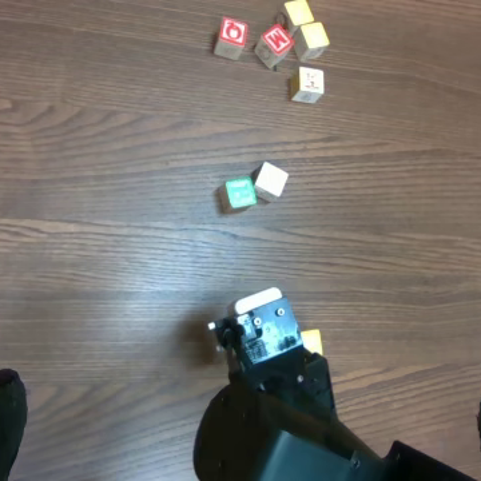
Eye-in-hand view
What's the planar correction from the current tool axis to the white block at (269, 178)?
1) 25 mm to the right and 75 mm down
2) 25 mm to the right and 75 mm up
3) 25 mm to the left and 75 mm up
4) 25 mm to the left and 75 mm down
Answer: 1)
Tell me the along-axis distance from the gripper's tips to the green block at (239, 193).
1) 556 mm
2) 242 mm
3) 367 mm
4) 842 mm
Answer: 3)
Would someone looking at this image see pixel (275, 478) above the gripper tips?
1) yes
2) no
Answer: 2)
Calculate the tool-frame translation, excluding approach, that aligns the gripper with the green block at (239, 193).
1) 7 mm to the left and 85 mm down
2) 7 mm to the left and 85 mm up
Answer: 1)
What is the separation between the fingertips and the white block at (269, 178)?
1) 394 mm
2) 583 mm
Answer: 1)
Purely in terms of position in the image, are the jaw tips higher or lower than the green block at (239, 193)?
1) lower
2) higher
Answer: 1)
